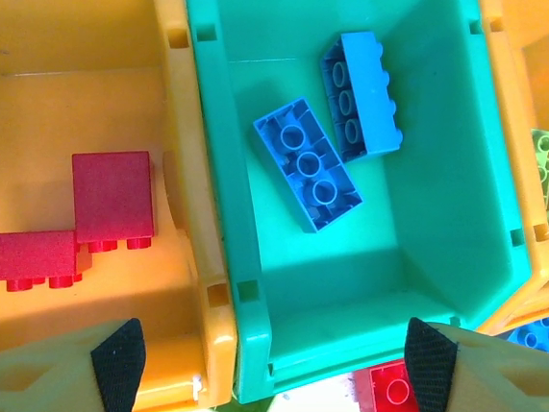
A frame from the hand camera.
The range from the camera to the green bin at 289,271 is 8.1 inches.
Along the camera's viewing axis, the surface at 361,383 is 8.0 inches out.
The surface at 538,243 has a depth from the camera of 6.0 inches.
